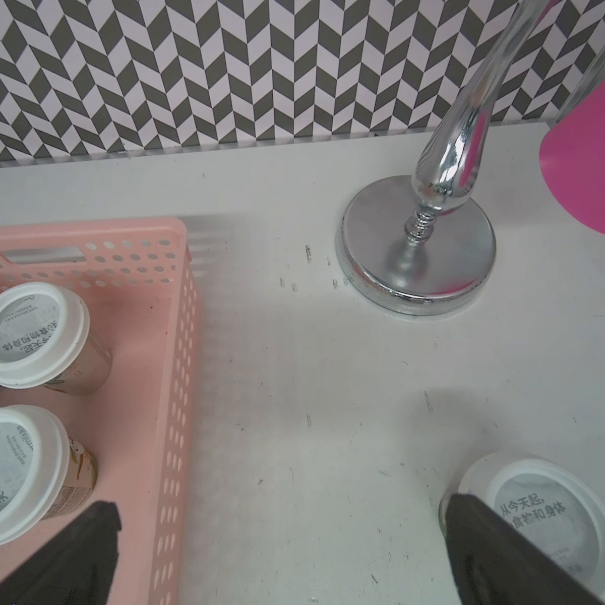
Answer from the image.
hand-frame displacement to the chrome stand at (443, 157) ... right: 13.5 cm / up: 7.5 cm / forward: 21.8 cm
the sixth cup at (553, 524) offset above or below gripper aim (wrist camera) ... down: 8.4 cm
lateral correction for the sixth cup at (553, 524) ... right: 15.4 cm
